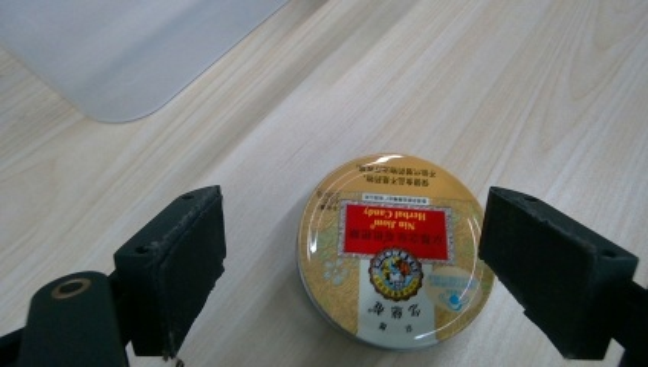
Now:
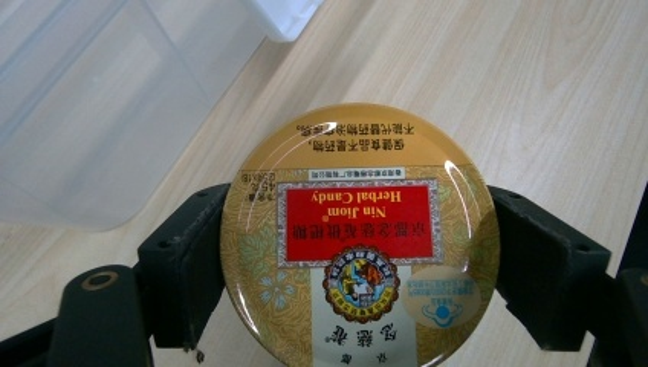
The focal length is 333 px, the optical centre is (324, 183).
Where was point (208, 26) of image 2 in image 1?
out of view
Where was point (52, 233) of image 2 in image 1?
[66, 120]
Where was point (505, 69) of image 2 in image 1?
[549, 31]
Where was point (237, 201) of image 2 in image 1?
moved
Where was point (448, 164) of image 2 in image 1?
moved
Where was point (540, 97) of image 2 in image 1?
[587, 58]
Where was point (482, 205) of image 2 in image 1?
moved
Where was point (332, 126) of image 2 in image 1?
moved
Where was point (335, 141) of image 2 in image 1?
moved
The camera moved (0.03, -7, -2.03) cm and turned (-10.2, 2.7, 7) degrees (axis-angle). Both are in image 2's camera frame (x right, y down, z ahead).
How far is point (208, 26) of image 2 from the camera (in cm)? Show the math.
Same point in image 1: out of view, so can't triangulate
Depth by eye: about 16.1 cm
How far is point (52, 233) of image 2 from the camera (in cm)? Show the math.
Same point in image 1: (66, 120)
Lens distortion: small
Corrected for the turn = (66, 120) rotated by (10.2, -2.7, -7) degrees = (18, 89)
Shift in y = 89 - 233 = -144 px
Pixels from centre = 89 - 183 = -94 px
Depth = (focal length * move down - pixels from centre * move ahead) / shift = (333 * (-7) - (-94) * (-2.03)) / (-144) = (-2331 - 190.82) / (-144) = -2521.82 / (-144) = 17.5 cm
